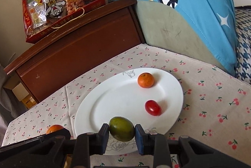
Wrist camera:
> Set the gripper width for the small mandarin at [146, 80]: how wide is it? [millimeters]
About 33 mm.
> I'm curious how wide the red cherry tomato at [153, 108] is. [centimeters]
About 2.0 cm.
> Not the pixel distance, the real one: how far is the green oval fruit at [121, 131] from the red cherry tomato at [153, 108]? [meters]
About 0.089 m.
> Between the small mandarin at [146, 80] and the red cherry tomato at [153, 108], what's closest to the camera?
The red cherry tomato.
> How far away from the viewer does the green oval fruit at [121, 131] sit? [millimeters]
About 136 mm.
